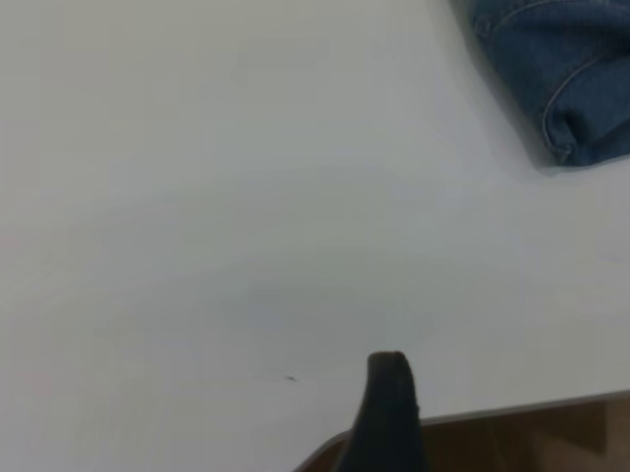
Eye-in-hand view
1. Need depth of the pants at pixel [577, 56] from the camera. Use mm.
The depth is 479mm.
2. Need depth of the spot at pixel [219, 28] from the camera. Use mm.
The depth is 554mm.
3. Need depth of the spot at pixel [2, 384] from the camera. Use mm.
The depth is 410mm.
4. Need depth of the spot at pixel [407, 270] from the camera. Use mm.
The depth is 455mm.
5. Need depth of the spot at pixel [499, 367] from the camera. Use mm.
The depth is 417mm.
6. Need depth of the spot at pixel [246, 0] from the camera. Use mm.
The depth is 562mm.
